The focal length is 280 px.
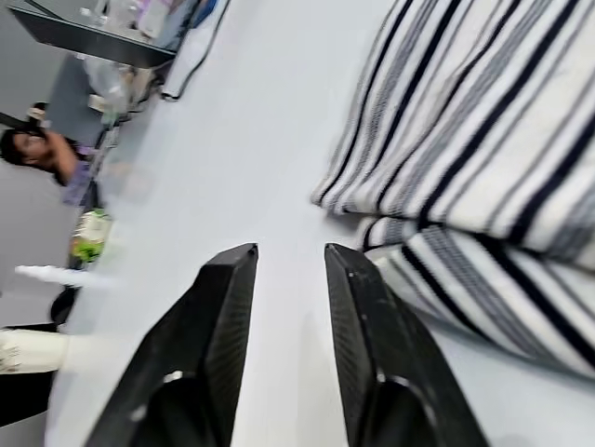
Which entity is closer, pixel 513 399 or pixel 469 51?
pixel 513 399

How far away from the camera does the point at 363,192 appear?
0.123m

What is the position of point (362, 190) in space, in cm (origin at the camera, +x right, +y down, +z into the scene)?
(2.8, -2.2, 12.5)

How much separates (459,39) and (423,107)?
0.093ft

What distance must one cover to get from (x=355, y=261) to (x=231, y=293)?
3.4cm

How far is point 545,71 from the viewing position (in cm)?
8.3

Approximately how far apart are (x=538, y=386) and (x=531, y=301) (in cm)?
2.4

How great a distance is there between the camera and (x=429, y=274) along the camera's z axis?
89mm

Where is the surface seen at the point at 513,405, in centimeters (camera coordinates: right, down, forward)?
(5.9, 4.6, 7.7)

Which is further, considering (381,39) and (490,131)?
(381,39)

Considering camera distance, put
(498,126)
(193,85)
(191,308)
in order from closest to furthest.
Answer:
(191,308)
(498,126)
(193,85)

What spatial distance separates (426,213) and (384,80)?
82 mm

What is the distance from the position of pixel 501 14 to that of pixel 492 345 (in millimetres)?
114

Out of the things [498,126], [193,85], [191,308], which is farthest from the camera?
[193,85]

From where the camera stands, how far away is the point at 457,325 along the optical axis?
86mm

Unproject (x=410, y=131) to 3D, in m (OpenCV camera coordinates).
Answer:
(0.047, -0.046, 0.120)

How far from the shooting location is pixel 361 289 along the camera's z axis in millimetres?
68

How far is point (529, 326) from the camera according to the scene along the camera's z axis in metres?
0.072

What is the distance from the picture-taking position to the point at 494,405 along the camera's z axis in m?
0.080

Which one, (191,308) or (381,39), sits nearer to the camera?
(191,308)

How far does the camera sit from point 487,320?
7.9 centimetres

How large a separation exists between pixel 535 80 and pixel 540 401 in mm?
92

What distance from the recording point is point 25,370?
492 mm
